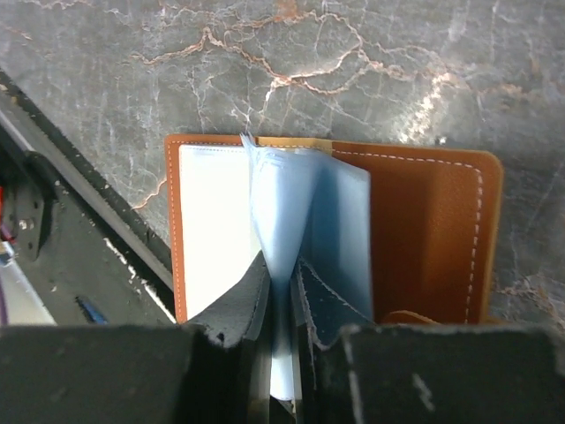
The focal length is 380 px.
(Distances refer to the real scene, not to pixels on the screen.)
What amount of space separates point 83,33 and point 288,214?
0.665 feet

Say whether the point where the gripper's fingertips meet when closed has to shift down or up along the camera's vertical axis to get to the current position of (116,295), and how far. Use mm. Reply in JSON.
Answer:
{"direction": "down", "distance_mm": 38}

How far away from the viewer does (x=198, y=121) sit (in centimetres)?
18.6

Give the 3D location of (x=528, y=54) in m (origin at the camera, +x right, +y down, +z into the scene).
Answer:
(0.068, -0.044, 0.104)

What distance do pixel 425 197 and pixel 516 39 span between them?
0.165ft

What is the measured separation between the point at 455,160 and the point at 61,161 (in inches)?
11.11

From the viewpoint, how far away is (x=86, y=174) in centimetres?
27.7

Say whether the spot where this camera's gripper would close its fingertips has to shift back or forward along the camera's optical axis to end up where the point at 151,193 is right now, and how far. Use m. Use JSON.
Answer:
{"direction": "forward", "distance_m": 0.068}

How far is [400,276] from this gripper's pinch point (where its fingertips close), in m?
0.045

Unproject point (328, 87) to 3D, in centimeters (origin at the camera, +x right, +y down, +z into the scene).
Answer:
(1.7, -4.7, 14.2)

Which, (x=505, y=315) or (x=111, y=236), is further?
(x=111, y=236)

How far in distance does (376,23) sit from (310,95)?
3.4 cm

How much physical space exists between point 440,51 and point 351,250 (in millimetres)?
68

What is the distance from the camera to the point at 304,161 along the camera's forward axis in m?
0.128

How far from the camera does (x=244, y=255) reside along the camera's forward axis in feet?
0.545

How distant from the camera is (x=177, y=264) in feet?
0.639

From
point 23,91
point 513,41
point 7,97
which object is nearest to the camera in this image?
point 513,41

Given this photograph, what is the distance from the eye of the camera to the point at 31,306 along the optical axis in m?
0.343

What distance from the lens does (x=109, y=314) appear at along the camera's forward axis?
0.856ft

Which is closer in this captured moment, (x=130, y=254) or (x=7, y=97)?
(x=130, y=254)

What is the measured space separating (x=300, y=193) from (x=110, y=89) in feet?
0.533

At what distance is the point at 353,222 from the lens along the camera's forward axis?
12.3 cm

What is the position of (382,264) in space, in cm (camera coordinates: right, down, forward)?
(3.5, 1.8, 13.2)

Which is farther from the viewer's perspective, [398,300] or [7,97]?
[7,97]

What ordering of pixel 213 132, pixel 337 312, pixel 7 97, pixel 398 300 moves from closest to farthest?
pixel 337 312 < pixel 398 300 < pixel 213 132 < pixel 7 97

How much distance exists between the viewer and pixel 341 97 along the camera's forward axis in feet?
0.458

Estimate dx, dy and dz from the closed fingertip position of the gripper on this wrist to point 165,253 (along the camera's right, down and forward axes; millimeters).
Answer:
(-70, 8, 81)
